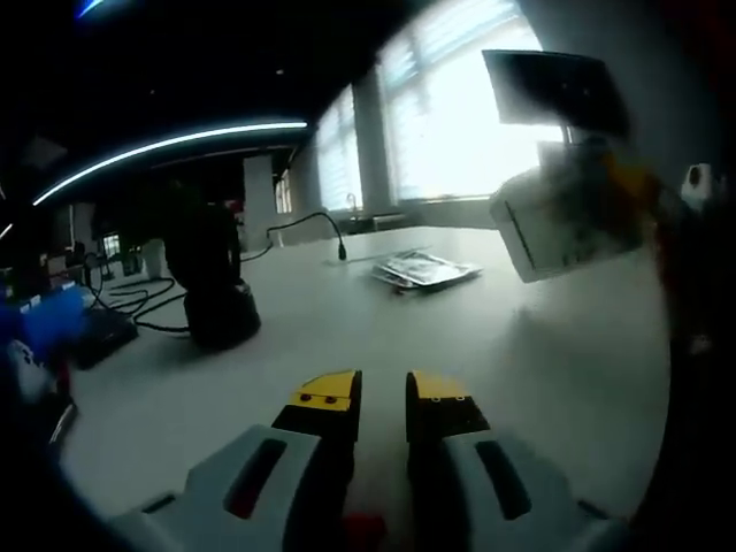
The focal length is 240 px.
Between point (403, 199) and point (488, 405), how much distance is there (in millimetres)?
2264

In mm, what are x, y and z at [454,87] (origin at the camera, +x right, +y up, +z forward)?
(596, 1365, 1378)

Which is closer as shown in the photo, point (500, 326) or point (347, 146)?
point (500, 326)

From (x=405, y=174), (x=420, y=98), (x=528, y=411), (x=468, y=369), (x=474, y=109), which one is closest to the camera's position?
(x=528, y=411)

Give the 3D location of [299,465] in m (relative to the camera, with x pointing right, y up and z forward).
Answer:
(-0.020, -0.051, 0.046)

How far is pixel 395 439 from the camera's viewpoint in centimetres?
10.8

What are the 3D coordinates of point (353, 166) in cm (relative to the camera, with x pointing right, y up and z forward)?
(-27.7, 132.6, 290.9)

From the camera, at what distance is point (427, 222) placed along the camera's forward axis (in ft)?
6.602

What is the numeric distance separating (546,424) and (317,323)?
10.31 inches

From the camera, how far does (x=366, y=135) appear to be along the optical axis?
248.6cm

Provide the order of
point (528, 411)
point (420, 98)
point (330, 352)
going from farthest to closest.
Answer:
point (420, 98) > point (330, 352) > point (528, 411)

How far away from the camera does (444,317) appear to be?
26.0 centimetres

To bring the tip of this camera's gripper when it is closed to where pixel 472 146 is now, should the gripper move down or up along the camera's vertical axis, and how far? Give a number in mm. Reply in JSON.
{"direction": "up", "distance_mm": 909}

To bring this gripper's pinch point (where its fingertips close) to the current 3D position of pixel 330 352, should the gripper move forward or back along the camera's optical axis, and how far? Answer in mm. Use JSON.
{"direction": "forward", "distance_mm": 92}

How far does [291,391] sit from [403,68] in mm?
2583

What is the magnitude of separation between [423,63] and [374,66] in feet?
2.869

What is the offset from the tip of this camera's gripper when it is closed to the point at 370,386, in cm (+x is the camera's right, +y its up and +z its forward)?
(-0.1, -3.3, 3.5)

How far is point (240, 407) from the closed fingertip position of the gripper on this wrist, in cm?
10.7

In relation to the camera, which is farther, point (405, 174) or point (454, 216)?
point (405, 174)

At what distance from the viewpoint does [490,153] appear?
133.7cm

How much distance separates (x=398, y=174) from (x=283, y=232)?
1.459 meters

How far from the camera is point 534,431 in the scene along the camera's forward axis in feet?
0.289

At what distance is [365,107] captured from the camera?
239.6 centimetres

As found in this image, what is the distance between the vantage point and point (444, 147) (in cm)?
166.0

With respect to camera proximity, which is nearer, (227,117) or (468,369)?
(468,369)

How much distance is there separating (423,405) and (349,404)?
0.029 metres

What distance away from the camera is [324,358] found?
0.675ft
